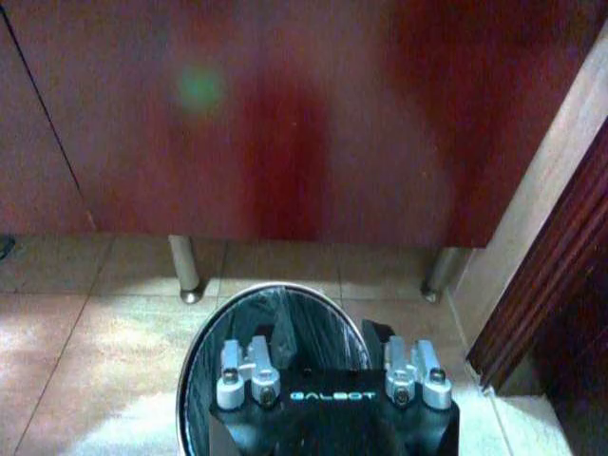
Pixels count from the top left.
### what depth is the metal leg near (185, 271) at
Approx. 68.2 cm

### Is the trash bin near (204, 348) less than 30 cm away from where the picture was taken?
No

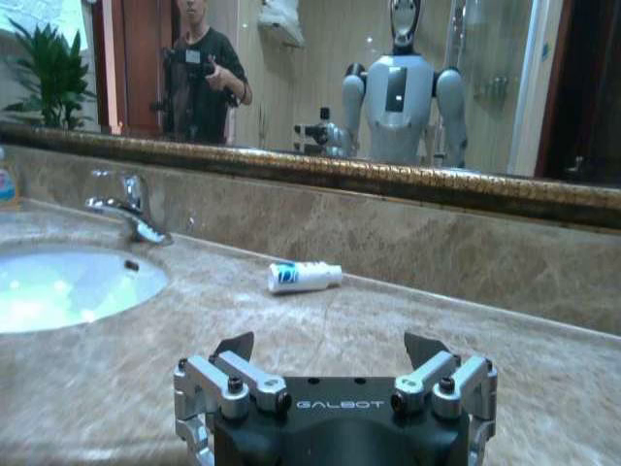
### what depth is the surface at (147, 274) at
Approx. 63.7 cm

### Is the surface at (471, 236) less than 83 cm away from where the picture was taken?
Yes

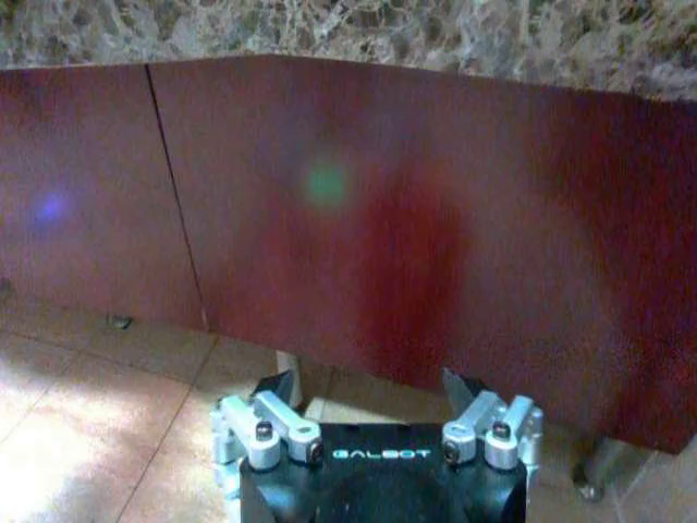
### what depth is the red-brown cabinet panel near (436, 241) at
Approx. 43.6 cm

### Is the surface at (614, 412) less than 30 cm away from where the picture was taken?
No

